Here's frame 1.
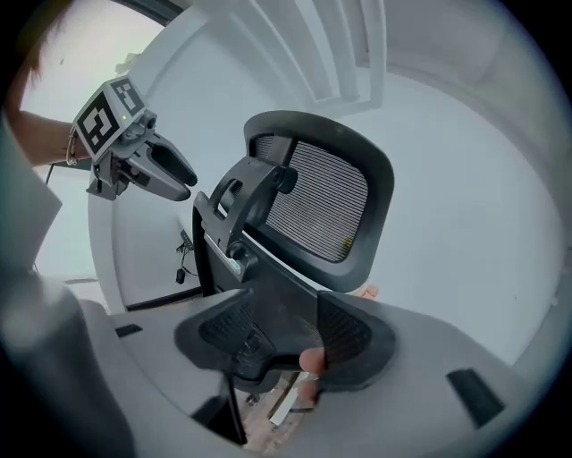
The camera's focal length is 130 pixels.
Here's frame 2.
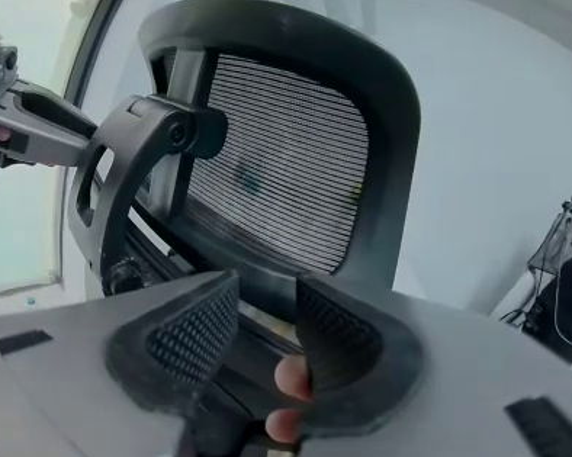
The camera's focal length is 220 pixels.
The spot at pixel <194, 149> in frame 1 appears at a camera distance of 484 millimeters.
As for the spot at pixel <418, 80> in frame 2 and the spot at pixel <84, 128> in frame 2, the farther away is the spot at pixel <418, 80> in frame 2.
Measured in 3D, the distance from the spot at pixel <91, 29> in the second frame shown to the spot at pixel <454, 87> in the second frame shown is 1777 millimeters.
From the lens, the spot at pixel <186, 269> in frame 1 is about 742 millimeters away.
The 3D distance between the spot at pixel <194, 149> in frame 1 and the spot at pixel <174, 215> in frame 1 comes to 338 millimeters.
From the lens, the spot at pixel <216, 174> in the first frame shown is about 640 millimeters away.
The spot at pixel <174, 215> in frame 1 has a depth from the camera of 563 millimeters.
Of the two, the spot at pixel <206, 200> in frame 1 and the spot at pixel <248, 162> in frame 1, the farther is the spot at pixel <206, 200> in frame 1.
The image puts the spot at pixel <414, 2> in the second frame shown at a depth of 816 millimeters.
